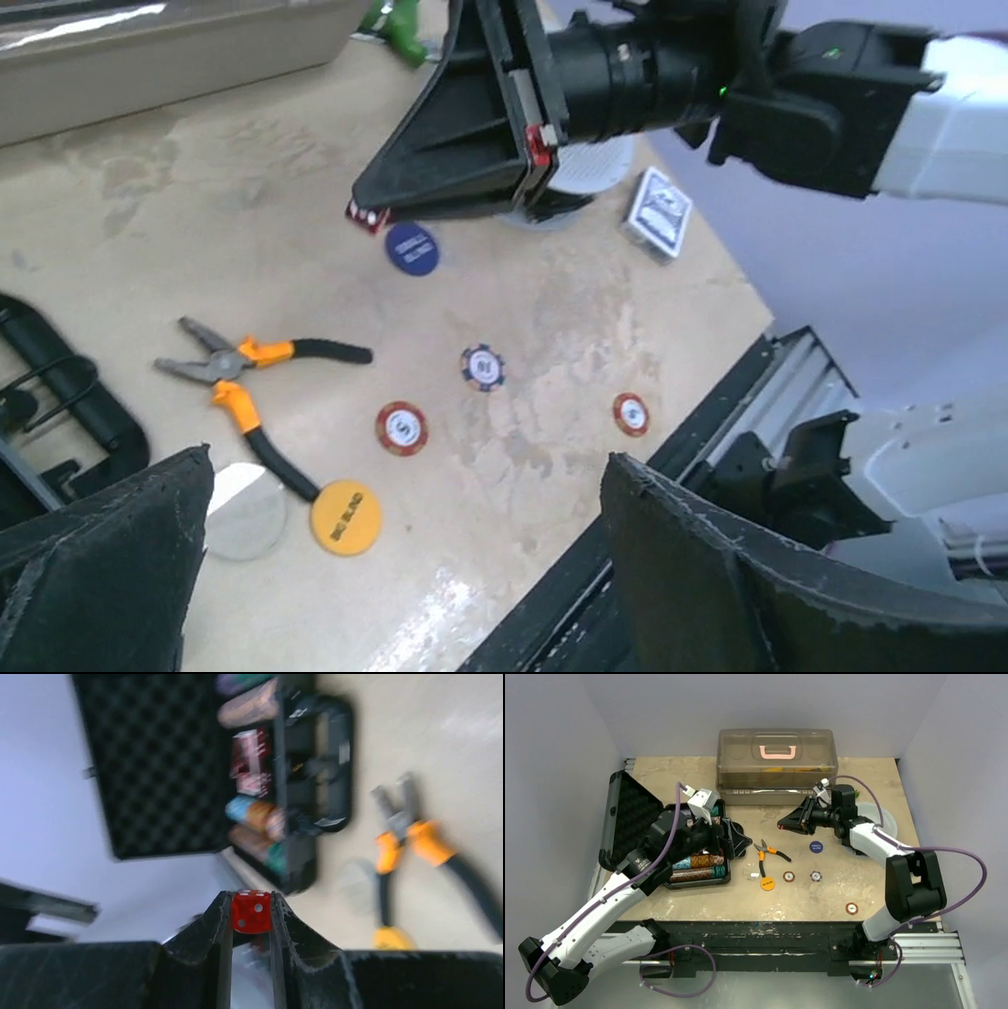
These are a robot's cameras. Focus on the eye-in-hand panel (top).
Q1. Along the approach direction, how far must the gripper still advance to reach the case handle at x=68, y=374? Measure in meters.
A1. 0.15 m

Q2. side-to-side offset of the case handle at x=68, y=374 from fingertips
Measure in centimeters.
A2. left by 20 cm

